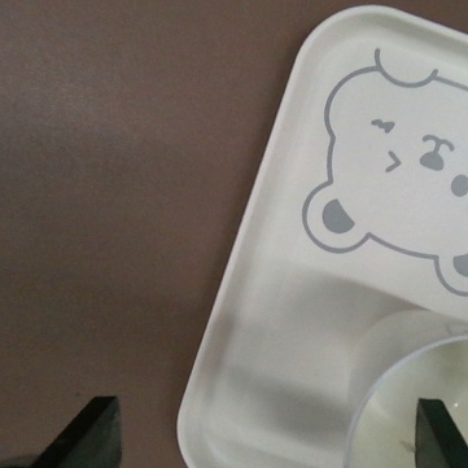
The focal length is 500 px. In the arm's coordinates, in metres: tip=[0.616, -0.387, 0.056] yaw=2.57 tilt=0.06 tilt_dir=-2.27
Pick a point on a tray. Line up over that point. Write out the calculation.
Tray: pixel (449, 175)
Where the gripper would land: (276, 370)
Offset right in the picture ≈ 0.077 m
Offset up in the picture ≈ 0.087 m
Picture right, in the arm's axes = (cos(yaw), sin(yaw)) = (cos(2.57), sin(2.57)) = (-0.841, 0.541)
Picture up, in the arm's axes = (-sin(yaw), cos(yaw)) = (-0.541, -0.841)
Move = offset right × picture right + offset up × picture up = 0.077 × (-0.841, 0.541) + 0.087 × (-0.541, -0.841) = (-0.112, -0.032) m
New position = tip + move = (0.616, -0.387) + (-0.112, -0.032) = (0.504, -0.419) m
Length of the move = √((-0.112)² + (-0.032)²) = 0.116 m
Already lined up (within 0.02 m)? 0.116 ≥ 0.02, so no
